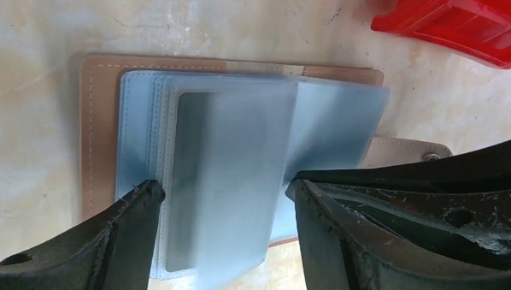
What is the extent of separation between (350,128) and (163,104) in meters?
0.109

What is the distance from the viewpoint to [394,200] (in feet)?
0.531

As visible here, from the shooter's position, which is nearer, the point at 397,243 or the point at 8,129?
the point at 397,243

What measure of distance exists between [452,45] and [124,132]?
0.160m

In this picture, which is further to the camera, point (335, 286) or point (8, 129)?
point (8, 129)

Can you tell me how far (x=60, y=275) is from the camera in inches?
2.31

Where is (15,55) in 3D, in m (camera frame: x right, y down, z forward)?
(-0.079, -0.030, 0.114)

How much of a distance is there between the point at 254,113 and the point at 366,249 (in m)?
0.091

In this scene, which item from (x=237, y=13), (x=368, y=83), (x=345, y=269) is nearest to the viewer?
(x=345, y=269)

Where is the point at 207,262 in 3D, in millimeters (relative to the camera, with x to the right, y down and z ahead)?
(-24, 59, 183)

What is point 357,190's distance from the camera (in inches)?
6.77

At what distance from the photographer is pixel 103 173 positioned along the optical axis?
0.146 m

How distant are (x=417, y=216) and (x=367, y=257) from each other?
0.085 metres

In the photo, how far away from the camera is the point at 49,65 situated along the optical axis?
0.398 ft

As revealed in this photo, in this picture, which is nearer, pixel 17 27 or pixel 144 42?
pixel 17 27

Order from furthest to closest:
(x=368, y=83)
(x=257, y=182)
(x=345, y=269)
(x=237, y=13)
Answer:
(x=368, y=83) > (x=257, y=182) > (x=237, y=13) > (x=345, y=269)

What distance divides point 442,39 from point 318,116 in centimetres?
6.7

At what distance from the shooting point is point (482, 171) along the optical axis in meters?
0.150

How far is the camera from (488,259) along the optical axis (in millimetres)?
145

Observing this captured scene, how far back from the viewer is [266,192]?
0.185 metres

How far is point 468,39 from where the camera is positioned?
19.2 centimetres

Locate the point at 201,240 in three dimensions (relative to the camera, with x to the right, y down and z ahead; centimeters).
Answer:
(-2.6, 4.5, 17.4)
